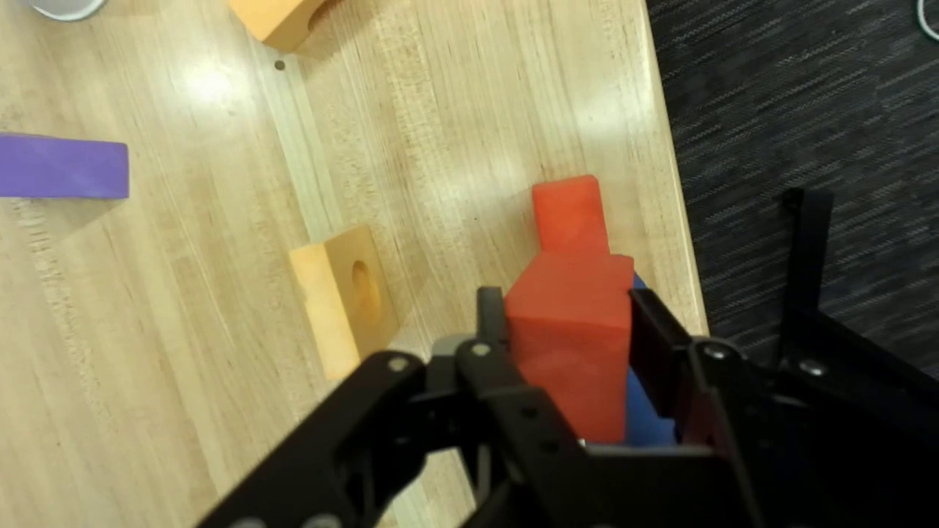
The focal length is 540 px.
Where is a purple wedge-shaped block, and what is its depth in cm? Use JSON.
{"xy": [53, 167], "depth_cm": 33.7}
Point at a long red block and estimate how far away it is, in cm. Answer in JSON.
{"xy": [568, 312], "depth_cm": 15.3}
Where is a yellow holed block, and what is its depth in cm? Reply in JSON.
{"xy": [337, 265], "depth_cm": 28.8}
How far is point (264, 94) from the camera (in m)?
0.345
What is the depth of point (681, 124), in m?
1.244
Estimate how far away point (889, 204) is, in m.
1.212
